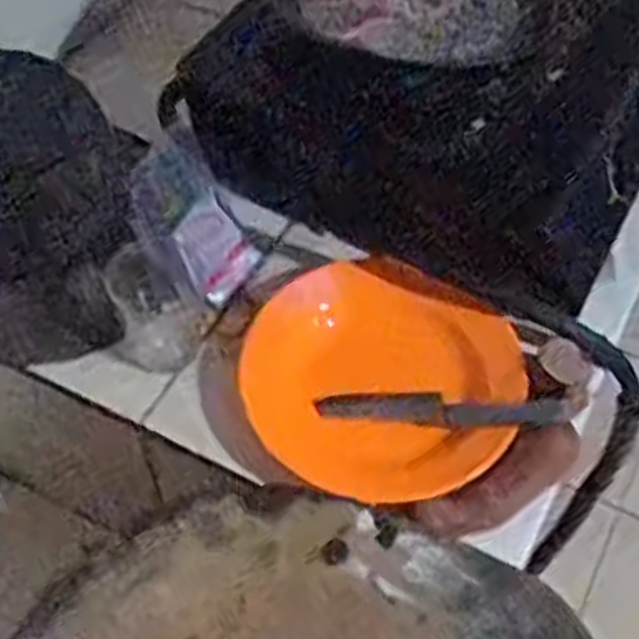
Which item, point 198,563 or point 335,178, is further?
point 335,178

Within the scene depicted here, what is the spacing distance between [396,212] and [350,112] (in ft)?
0.30

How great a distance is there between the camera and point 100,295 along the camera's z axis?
28.92 inches

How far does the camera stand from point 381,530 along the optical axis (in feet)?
2.08

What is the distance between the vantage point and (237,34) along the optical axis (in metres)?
0.79

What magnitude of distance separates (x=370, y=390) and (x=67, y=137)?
0.960 feet

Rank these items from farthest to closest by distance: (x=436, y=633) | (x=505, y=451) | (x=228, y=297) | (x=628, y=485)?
1. (x=628, y=485)
2. (x=228, y=297)
3. (x=505, y=451)
4. (x=436, y=633)

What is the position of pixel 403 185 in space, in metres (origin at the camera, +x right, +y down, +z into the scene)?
(0.069, -0.110, 0.794)

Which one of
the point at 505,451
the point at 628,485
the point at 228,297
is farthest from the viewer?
the point at 628,485

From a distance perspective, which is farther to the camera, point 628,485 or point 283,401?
point 628,485

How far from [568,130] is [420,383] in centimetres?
24.5

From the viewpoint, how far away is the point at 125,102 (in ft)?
3.00

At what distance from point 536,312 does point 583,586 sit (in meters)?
0.92

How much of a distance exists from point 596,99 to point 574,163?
73 millimetres

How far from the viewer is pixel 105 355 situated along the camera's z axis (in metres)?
0.74

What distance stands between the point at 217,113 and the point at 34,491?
42.4 centimetres

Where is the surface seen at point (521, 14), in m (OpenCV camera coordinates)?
(0.166, -0.250, 0.781)

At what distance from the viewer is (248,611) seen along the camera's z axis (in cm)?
61.1

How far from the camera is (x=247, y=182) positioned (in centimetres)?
84.1

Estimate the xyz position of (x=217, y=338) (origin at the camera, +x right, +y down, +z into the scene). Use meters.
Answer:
(-0.081, 0.015, 0.781)

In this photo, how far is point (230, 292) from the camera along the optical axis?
798 millimetres

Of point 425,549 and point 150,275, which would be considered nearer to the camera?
point 425,549

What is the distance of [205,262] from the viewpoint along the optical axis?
2.613 ft
